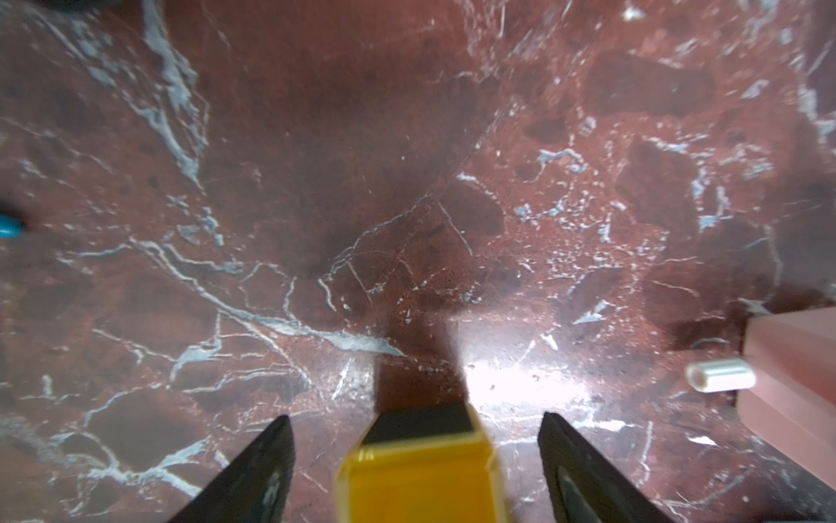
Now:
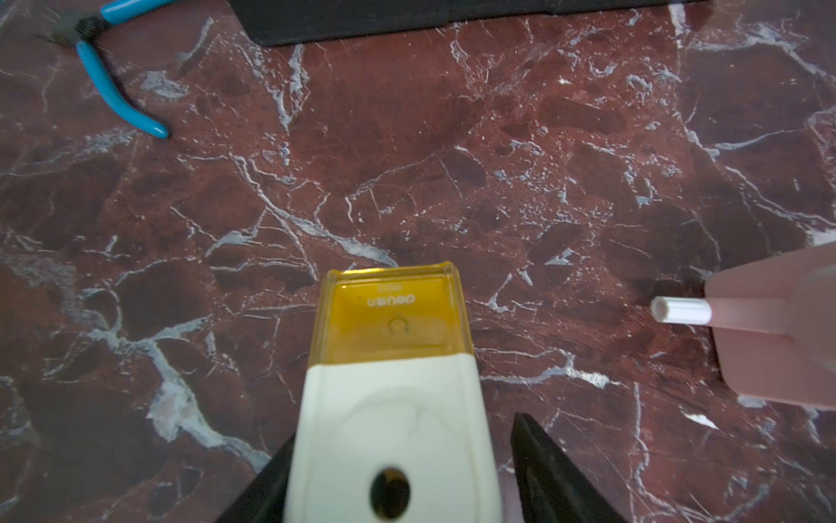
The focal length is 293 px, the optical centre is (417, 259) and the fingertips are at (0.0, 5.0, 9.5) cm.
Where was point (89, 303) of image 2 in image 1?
[68, 448]
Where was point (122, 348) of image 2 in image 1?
[132, 479]
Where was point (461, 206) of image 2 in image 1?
[472, 267]
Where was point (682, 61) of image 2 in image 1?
out of view
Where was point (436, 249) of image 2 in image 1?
[445, 327]
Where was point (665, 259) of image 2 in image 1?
[714, 295]
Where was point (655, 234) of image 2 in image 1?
[711, 265]
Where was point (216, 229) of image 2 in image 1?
[168, 347]
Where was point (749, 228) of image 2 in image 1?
[829, 238]
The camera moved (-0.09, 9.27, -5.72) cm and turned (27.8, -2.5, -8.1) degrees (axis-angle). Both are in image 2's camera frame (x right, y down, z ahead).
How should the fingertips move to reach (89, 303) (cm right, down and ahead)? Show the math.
In image 1: (68, 448)
Lens distortion: small
Without the rotation = (68, 448) rotated by (-27.8, 2.5, 8.1) degrees = (-131, 642)
Parallax in y = 642 − 303 = 339 px
Pixels from centre = 642 − 259 = 383 px
Depth = (focal length × move down − pixels from centre × move ahead) ÷ parallax = (293 × 9.27 − 383 × (-5.72)) ÷ 339 = (2716.11 − (-2190.76)) ÷ 339 = 4906.87 ÷ 339 = 14.5 cm
Right of the camera = (x − centre x) × depth ÷ focal length = (89 − 417) × 14.5 ÷ 293 = -16.2 cm
Down from the camera = (y − centre y) × depth ÷ focal length = (303 − 259) × 14.5 ÷ 293 = 2.2 cm
Offset = (right, down, depth) − fingertips = (-16.2, 2.2, 14.5) − (0.0, 5.0, 9.5) = (-16.2, -2.8, 5.0) cm
Between the fingers? no
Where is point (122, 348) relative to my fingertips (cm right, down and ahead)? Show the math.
In image 1: (132, 479)
Lens distortion: small
Without the rotation = (132, 479) rotated by (-27.8, 2.5, 8.1) degrees = (-93, 740)
Parallax in y = 740 − 348 = 392 px
Pixels from centre = 740 − 259 = 481 px
Depth = (focal length × move down − pixels from centre × move ahead) ÷ parallax = (293 × 9.27 − 481 × (-5.72)) ÷ 392 = (2716.11 − (-2751.32)) ÷ 392 = 5467.43 ÷ 392 = 13.9 cm
Right of the camera ≈ -14.1 cm
Down from the camera ≈ 4.0 cm
Offset = (right, down, depth) − fingertips = (-14.1, 4.0, 13.9) − (0.0, 5.0, 9.5) = (-14.1, -1.0, 4.4) cm
Between the fingers? no
